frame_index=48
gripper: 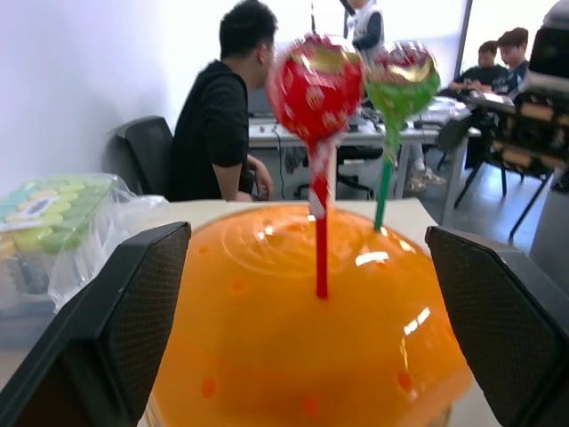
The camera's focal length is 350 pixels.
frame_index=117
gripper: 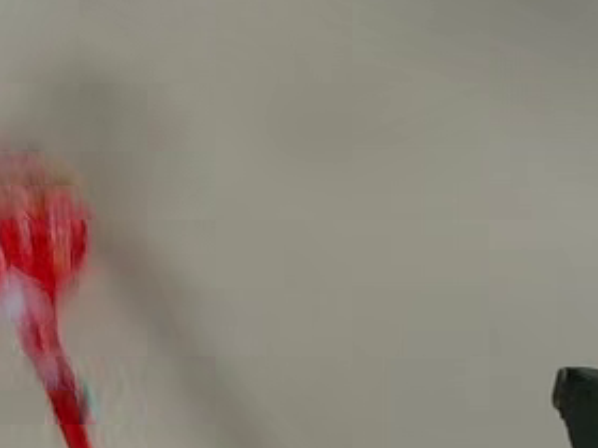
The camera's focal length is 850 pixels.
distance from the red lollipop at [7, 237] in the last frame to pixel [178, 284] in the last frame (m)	0.034
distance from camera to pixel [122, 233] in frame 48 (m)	0.492
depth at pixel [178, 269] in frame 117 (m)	0.162
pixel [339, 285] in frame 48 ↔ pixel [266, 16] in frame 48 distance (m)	1.071
